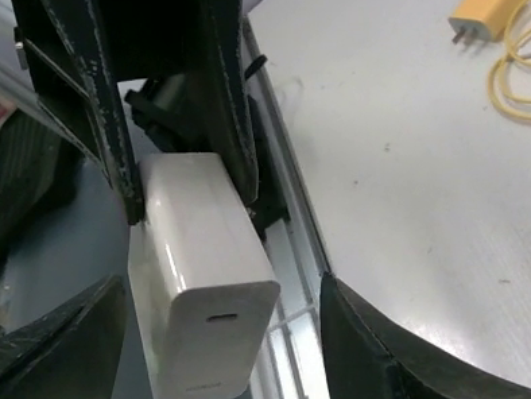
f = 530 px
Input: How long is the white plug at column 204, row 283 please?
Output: Maybe 0.075m.
